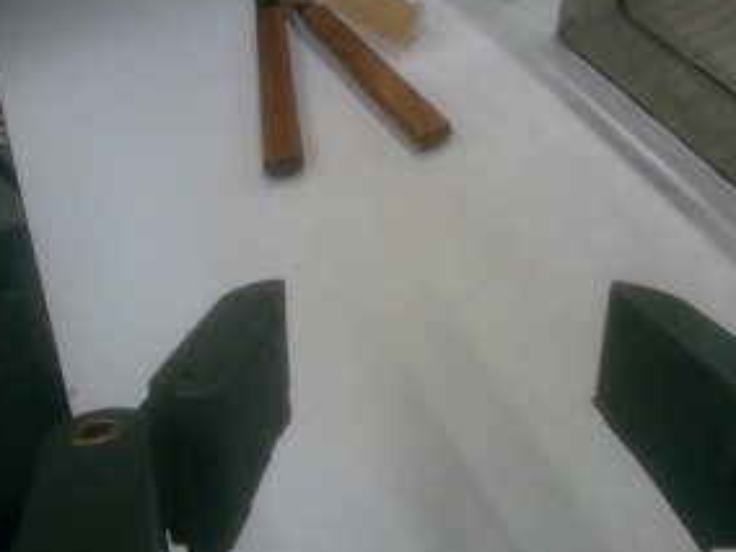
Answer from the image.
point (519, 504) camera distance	15.7 centimetres
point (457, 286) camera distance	19.5 centimetres
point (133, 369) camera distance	19.0 centimetres
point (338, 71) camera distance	25.7 centimetres
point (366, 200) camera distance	21.7 centimetres
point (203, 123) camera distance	24.8 centimetres
